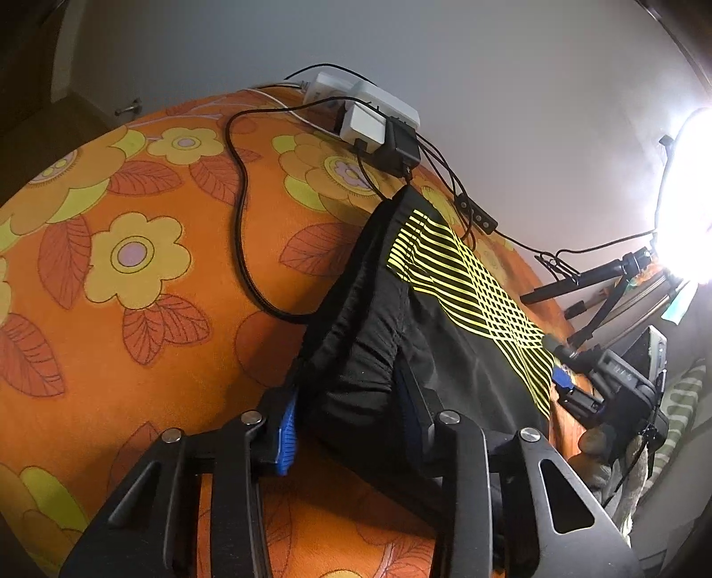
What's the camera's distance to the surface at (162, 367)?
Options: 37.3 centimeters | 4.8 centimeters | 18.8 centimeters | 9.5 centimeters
9.5 centimeters
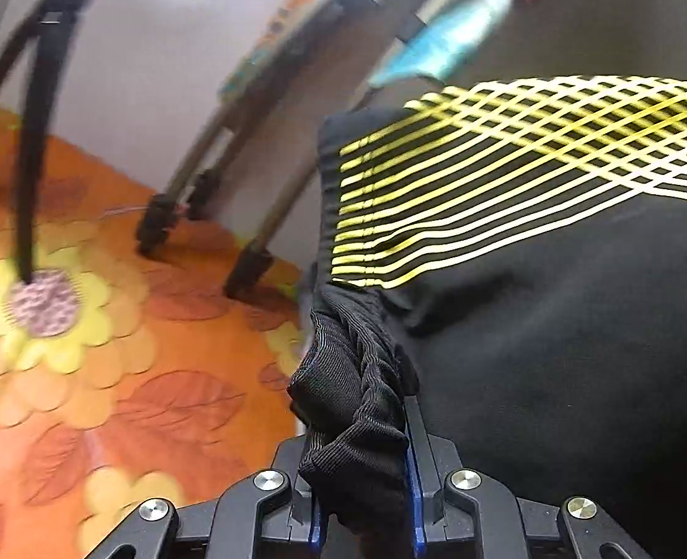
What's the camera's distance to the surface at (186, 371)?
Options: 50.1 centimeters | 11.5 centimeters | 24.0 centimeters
24.0 centimeters
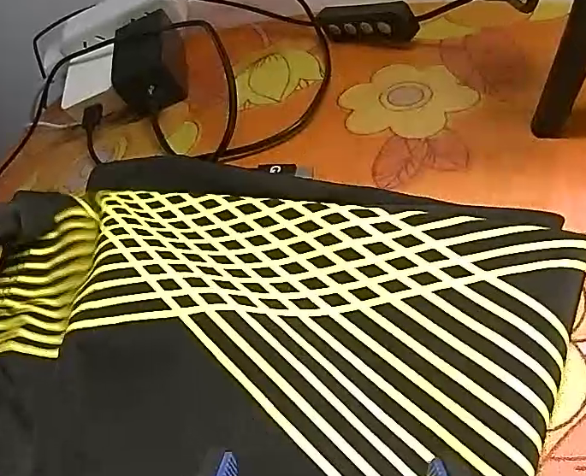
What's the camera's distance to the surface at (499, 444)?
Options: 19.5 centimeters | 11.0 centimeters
11.0 centimeters
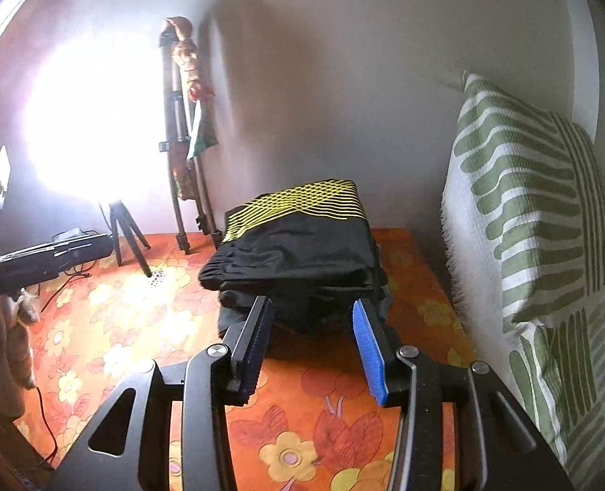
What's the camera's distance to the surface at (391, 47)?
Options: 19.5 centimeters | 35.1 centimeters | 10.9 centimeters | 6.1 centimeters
35.1 centimeters
